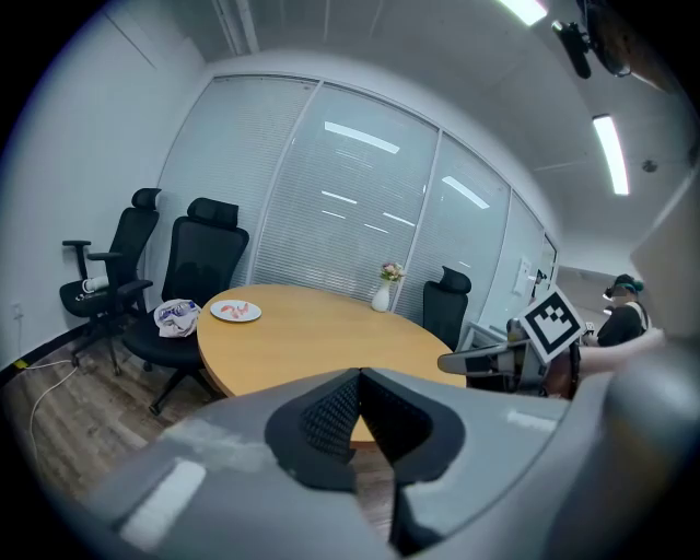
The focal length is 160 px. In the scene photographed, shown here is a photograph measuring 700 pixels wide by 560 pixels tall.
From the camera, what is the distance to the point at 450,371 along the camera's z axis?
0.636ft

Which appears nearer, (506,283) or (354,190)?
(354,190)

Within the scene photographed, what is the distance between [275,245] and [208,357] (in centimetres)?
92.2

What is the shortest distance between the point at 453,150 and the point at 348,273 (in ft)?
4.777

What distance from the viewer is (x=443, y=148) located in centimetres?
108.5

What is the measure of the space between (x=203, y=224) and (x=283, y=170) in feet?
2.073

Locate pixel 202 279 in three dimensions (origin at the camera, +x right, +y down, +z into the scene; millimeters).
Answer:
(-915, -12, 804)

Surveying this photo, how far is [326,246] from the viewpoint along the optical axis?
1097mm

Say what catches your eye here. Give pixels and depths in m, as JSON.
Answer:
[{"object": "plate", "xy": [236, 311], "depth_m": 0.444}]

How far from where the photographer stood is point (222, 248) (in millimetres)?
860

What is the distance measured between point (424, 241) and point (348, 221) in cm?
60.8

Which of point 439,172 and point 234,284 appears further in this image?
point 439,172

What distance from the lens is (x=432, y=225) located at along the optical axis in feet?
3.903

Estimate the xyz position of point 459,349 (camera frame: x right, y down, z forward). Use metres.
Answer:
(1.143, 0.727, 1.507)

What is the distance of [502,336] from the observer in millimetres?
1139

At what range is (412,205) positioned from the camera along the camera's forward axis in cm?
113.6

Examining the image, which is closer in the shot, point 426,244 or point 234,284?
point 234,284

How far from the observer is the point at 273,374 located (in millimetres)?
273
